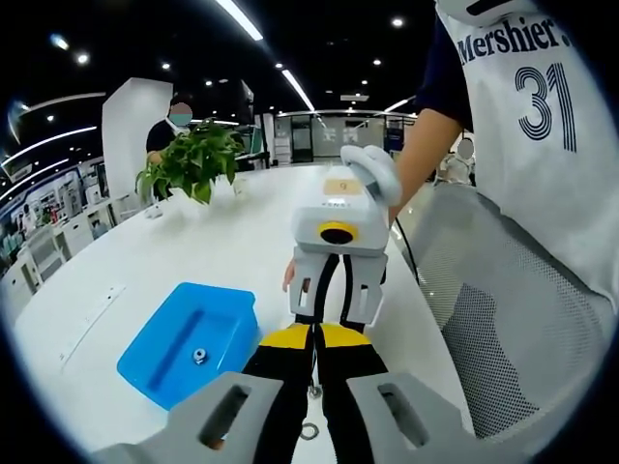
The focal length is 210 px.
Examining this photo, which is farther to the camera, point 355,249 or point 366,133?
point 366,133

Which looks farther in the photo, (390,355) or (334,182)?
(390,355)

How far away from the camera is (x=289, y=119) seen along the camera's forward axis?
4854mm

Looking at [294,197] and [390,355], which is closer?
[390,355]

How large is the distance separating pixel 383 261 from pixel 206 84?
4.42 metres

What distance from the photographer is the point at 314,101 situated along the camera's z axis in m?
4.63

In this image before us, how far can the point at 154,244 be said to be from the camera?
0.47 m

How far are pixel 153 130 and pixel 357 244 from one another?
1.61 m

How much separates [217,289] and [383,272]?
19.6 centimetres

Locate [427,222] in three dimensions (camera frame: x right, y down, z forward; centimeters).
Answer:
(22.2, -1.9, 34.4)

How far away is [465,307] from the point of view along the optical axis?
0.23 meters

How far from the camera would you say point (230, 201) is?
810 millimetres

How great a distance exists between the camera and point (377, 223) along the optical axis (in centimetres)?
14.3

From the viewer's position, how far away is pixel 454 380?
134 mm

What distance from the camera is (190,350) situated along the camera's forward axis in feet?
0.63

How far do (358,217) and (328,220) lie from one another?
2.1 cm

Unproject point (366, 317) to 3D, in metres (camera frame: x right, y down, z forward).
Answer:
(0.046, 0.072, 0.158)

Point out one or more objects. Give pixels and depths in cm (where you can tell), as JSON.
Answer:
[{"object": "mesh chair", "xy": [503, 338]}, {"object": "potted plant", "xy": [193, 159], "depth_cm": 49.3}]
